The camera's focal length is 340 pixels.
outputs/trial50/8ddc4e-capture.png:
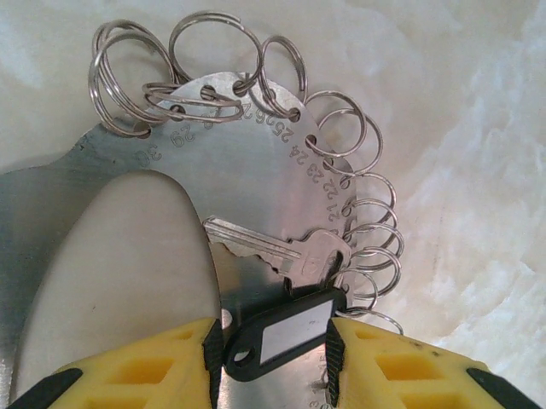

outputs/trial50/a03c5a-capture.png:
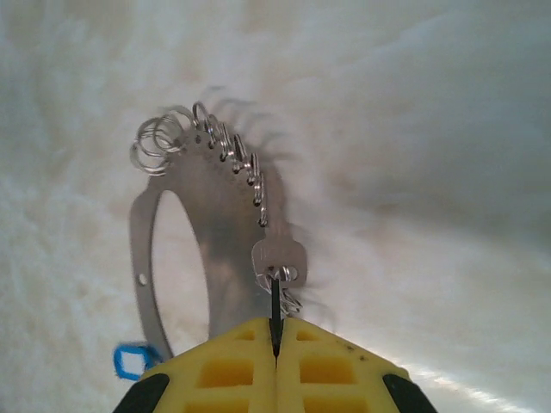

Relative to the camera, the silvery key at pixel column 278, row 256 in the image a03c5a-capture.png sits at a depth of fifteen centimetres.
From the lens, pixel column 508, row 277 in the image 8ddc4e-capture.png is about eighteen centimetres away.
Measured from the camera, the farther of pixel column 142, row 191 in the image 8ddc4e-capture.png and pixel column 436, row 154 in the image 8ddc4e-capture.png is pixel column 436, row 154 in the image 8ddc4e-capture.png.
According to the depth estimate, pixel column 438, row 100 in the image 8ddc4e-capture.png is fourteen centimetres from the camera.
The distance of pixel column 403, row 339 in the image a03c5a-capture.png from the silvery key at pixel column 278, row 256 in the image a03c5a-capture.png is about six centimetres.
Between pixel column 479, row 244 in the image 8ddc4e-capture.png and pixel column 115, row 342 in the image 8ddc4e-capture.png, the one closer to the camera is pixel column 115, row 342 in the image 8ddc4e-capture.png.
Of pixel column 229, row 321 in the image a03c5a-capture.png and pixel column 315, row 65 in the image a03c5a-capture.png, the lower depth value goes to pixel column 315, row 65 in the image a03c5a-capture.png.
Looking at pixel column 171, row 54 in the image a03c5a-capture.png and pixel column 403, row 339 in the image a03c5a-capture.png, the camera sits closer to pixel column 403, row 339 in the image a03c5a-capture.png.
